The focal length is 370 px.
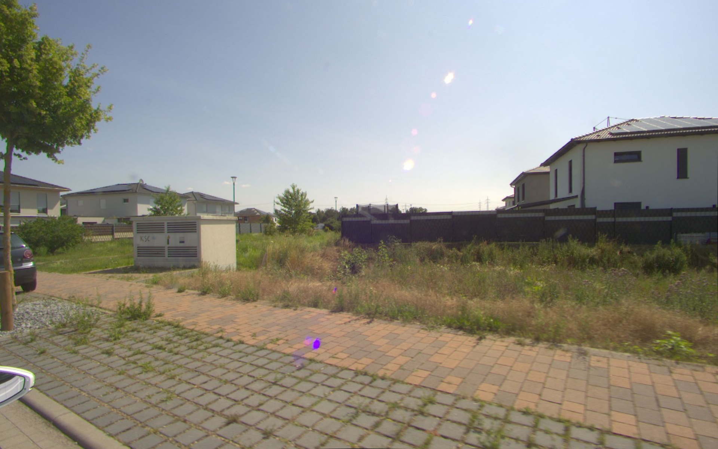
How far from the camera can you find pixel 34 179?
39593mm

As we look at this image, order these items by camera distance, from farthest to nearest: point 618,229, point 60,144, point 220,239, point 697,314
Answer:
point 618,229 > point 220,239 > point 60,144 > point 697,314

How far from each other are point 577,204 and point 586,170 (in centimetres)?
210

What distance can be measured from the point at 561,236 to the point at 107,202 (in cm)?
5350

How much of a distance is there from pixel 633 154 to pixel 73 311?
91.0 ft

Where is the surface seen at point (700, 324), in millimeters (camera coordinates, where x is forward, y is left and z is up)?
(7223, -6702, -1752)

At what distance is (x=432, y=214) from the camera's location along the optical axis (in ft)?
73.1

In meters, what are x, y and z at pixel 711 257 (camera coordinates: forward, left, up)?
(17.40, -16.67, -1.17)

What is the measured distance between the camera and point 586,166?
23.0 m

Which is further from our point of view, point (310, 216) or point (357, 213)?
point (310, 216)

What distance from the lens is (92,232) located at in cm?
2524

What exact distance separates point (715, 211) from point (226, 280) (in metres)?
23.1

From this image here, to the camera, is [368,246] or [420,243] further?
[368,246]

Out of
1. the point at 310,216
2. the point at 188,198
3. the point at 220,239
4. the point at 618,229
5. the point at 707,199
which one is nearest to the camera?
the point at 220,239

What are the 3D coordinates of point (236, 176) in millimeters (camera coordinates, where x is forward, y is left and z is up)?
(30469, 10207, 4355)

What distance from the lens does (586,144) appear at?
22.9m

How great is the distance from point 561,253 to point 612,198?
24.6ft

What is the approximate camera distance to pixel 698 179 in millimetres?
21406

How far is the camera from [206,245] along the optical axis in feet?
41.1

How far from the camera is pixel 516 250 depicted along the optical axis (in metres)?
19.8

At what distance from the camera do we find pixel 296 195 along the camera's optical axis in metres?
31.8

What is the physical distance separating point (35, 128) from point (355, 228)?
1842 cm
